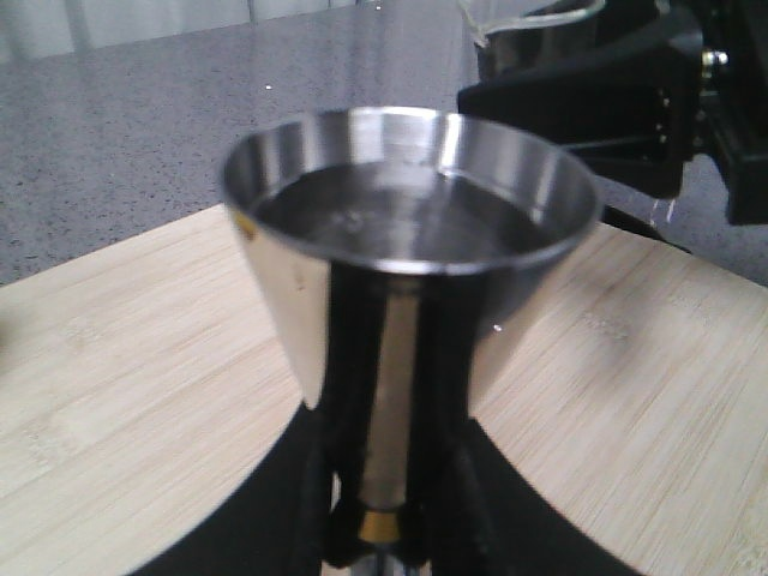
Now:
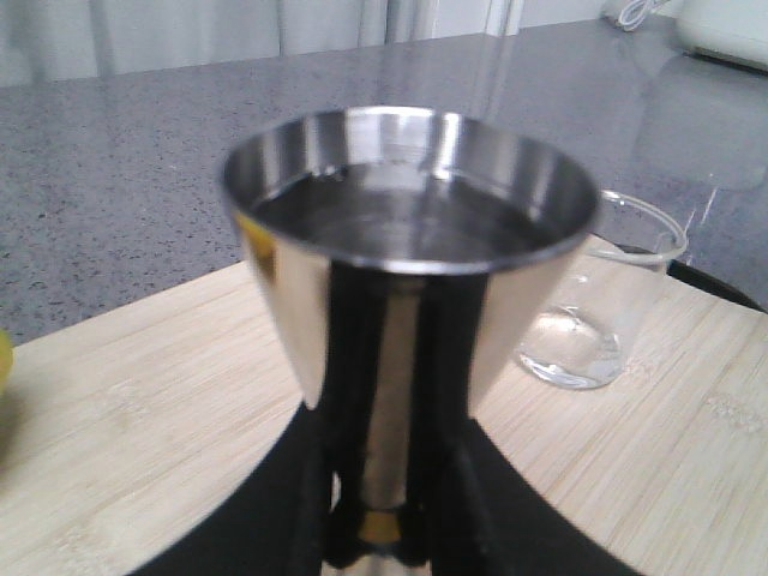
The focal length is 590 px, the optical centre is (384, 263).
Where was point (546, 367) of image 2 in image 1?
hidden
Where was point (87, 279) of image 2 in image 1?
[59, 236]
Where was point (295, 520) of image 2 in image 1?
on the gripper
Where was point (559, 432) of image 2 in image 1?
hidden
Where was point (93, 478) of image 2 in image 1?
[53, 387]
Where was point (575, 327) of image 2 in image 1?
hidden
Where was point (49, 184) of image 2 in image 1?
[27, 155]
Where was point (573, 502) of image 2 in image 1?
hidden
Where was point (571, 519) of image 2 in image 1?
hidden
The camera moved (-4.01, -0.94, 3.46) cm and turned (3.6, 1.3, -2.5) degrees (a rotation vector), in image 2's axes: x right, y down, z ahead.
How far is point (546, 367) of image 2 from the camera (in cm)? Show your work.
Same point in image 1: hidden, so can't triangulate
Depth by eye: about 23.0 cm
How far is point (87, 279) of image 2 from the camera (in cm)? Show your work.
Same point in image 1: (59, 236)
Lens distortion: small
With the camera's turn undone = (59, 236) rotated by (-3.6, -1.3, 2.5) degrees = (43, 258)
Parallax in x = 43 - 87 = -44 px
Pixels from centre = 43 - 384 = -341 px
Depth = (focal length * move right - pixels from centre * move ahead) / parallax = (590 * (-4.01) - (-341) * 3.46) / (-44) = (-2365.9 - (-1179.86)) / (-44) = -1186.04 / (-44) = 27.0 cm
